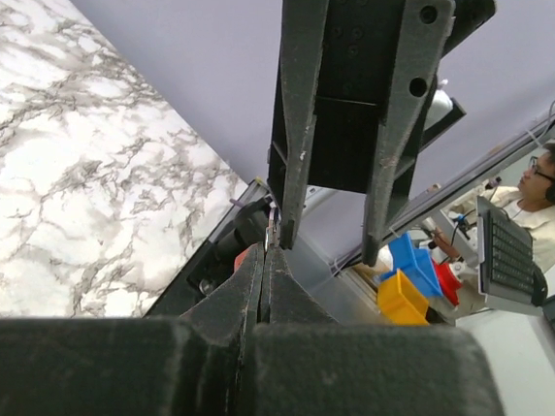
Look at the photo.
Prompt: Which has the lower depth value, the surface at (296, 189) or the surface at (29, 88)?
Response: The surface at (296, 189)

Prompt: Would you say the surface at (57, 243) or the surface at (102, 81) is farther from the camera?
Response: The surface at (102, 81)

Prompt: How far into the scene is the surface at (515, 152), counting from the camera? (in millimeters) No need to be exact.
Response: ~732 mm

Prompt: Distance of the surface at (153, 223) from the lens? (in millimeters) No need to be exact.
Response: ~609 mm

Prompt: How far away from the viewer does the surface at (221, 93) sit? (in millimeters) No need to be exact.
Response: ~860 mm

